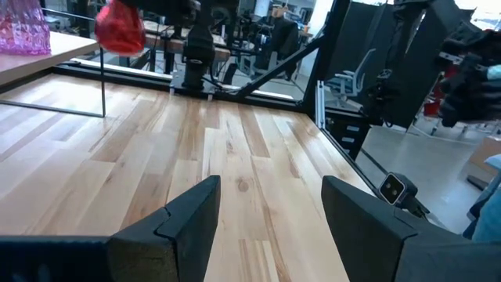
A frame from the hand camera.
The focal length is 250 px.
Find the gripper displacement, left-right and up-down in the camera view, that aligns it with the pink vase. (in centimetres) 26.8 centimeters to the left and 7.6 centimeters up.
How far must you still advance to be level with the pink vase (centimetres)? 21.3 centimeters from the fingertips.
